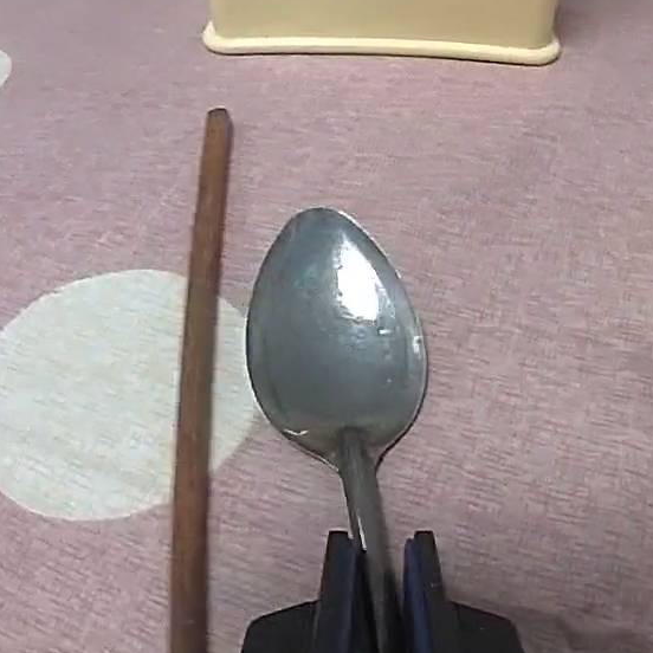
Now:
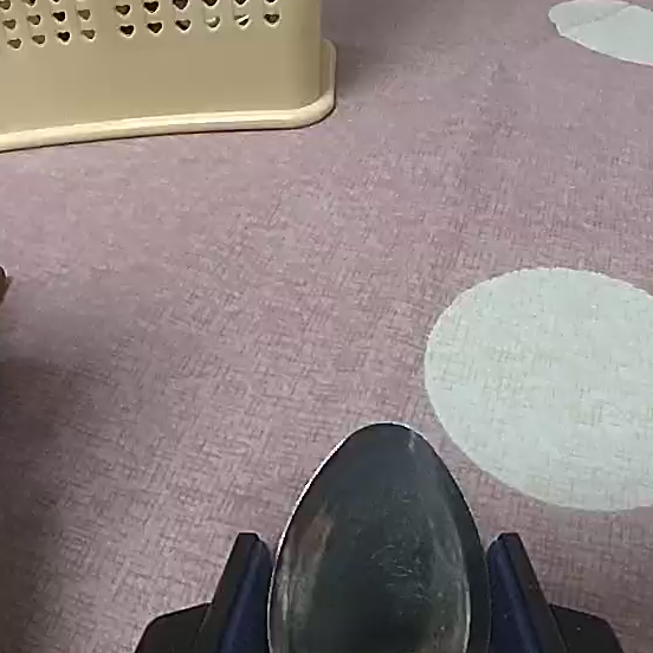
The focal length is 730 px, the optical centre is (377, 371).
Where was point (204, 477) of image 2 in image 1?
[545, 321]
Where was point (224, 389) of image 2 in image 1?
[544, 256]
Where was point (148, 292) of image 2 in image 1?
[451, 178]
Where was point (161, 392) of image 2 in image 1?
[490, 254]
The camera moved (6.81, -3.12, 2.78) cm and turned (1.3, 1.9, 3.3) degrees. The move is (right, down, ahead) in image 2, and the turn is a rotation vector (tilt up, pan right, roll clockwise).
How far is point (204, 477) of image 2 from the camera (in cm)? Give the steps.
Same point in image 1: (545, 321)
Lens distortion: small
Without the rotation = (545, 321) rotated by (-1.3, -1.9, -3.3) degrees = (517, 329)
Shift in x = 517 − 204 = 313 px
Pixels from centre = 517 − 377 = 140 px
Depth = (focal length × move right − pixels from centre × move ahead) / shift = (730 × 6.81 − 140 × 2.78) / 313 = (4971.3 − 389.2) / 313 = 4582.1 / 313 = 14.6 cm
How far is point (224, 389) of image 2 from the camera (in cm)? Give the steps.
Same point in image 1: (544, 256)
Lens distortion: small
Without the rotation = (544, 256) rotated by (-1.3, -1.9, -3.3) degrees = (512, 265)
Shift in x = 512 − 224 = 288 px
Pixels from centre = 512 − 377 = 135 px
Depth = (focal length × move right − pixels from centre × move ahead) / shift = (730 × 6.81 − 135 × 2.78) / 288 = (4971.3 − 375.3) / 288 = 4596 / 288 = 16.0 cm
